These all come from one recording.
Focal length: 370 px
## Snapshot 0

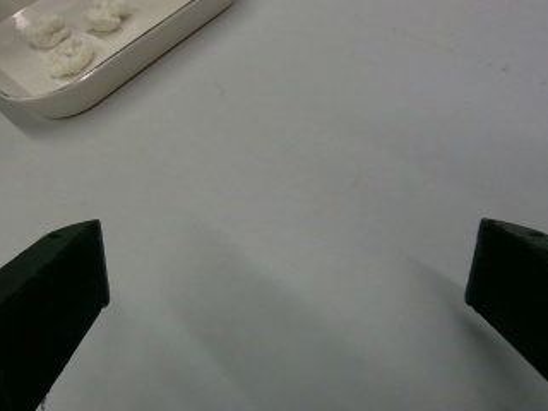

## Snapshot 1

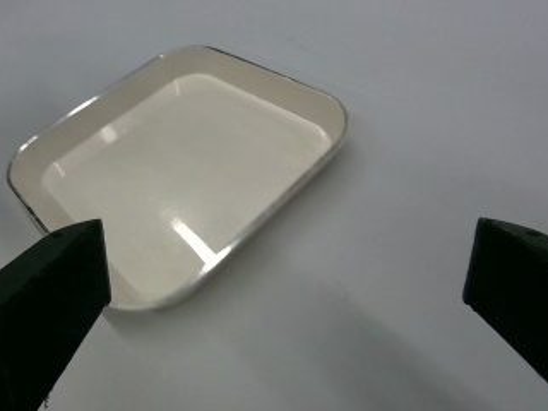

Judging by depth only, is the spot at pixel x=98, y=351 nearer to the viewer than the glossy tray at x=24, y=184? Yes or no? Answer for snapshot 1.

Yes.

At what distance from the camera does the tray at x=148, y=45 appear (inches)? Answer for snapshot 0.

Approximately 6.9 inches.

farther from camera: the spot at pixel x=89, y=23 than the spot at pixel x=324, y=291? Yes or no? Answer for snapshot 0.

Yes.

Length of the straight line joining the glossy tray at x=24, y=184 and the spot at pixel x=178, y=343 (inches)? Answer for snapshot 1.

My estimate is 5.3 inches.

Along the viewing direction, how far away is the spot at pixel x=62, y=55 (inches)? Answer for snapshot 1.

Maybe 12.2 inches.

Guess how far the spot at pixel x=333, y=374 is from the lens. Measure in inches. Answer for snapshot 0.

I'd say 3.9 inches.

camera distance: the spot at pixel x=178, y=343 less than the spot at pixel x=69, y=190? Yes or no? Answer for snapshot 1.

Yes.

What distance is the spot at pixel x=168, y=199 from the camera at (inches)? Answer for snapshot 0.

Roughly 5.5 inches from the viewpoint.

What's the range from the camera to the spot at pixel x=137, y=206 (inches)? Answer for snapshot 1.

Looks like 7.5 inches.

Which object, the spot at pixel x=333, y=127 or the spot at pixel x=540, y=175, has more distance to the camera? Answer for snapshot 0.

The spot at pixel x=333, y=127 is more distant.

